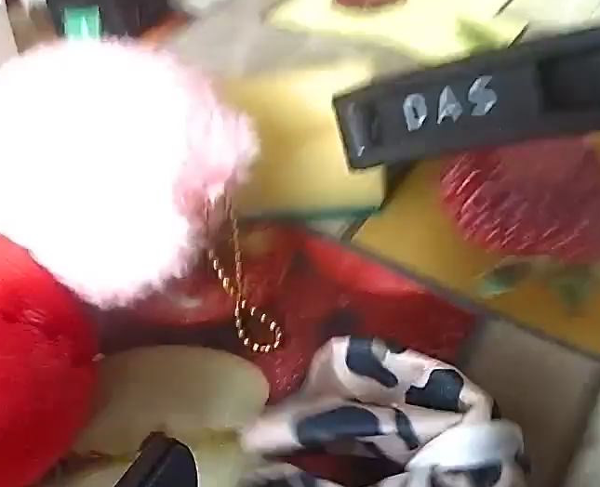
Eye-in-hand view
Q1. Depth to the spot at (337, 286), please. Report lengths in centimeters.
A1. Approximately 15.5 centimeters

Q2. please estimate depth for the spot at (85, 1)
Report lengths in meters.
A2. Approximately 0.246 meters

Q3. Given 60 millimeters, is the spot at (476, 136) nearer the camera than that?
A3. No

